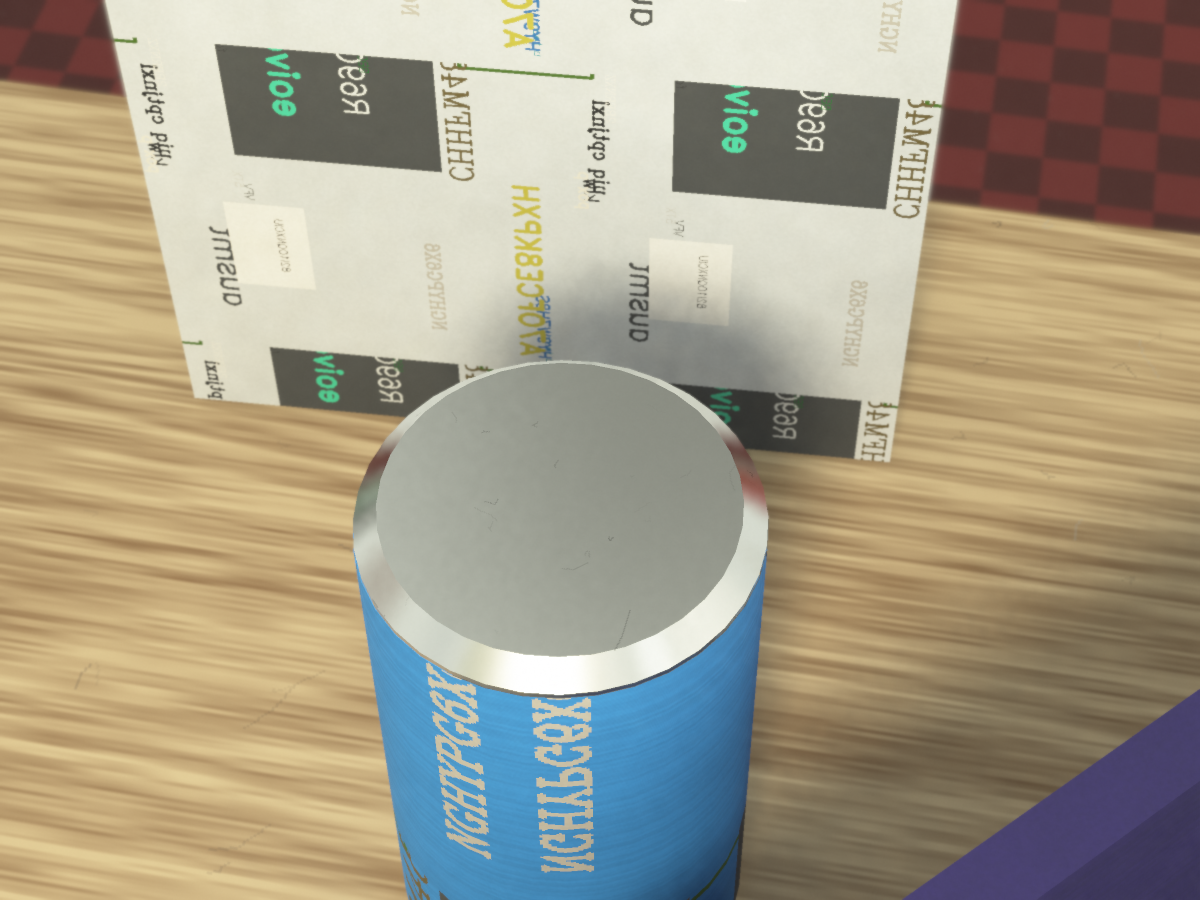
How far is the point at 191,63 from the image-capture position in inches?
17.92

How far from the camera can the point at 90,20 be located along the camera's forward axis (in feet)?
5.764

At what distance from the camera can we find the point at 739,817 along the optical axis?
0.420 metres

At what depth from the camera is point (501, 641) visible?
0.349 metres

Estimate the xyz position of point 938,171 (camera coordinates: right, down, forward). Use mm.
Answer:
(241, -198, 1650)

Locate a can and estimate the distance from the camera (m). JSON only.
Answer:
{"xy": [564, 636], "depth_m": 0.349}

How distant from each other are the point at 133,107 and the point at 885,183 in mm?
151

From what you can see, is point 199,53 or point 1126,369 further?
point 1126,369

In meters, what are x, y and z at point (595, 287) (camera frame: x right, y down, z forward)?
(-0.001, -0.034, 0.492)

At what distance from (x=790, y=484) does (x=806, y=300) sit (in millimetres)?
53

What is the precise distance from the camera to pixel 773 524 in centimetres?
51.6

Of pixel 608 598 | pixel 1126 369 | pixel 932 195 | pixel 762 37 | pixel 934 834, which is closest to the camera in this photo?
pixel 608 598

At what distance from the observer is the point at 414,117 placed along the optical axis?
45.9 centimetres

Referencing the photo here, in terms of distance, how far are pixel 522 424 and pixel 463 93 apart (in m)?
0.102

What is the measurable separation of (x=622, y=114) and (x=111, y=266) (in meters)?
0.170

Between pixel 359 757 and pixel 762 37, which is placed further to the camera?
pixel 359 757

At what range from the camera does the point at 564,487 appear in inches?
14.45

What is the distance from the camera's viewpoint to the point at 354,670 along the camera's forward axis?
493mm
